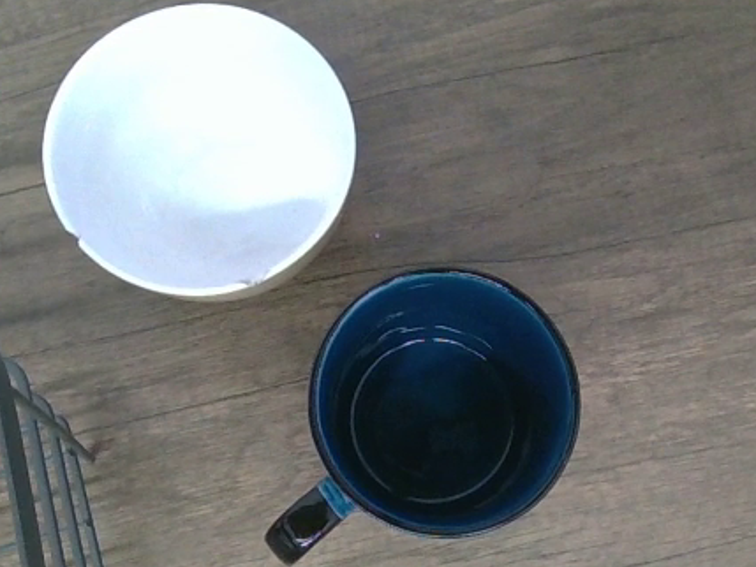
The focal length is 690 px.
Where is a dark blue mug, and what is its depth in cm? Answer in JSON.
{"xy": [443, 386], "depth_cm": 30.4}
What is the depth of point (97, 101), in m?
0.270
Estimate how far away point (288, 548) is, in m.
0.226
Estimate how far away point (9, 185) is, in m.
0.319
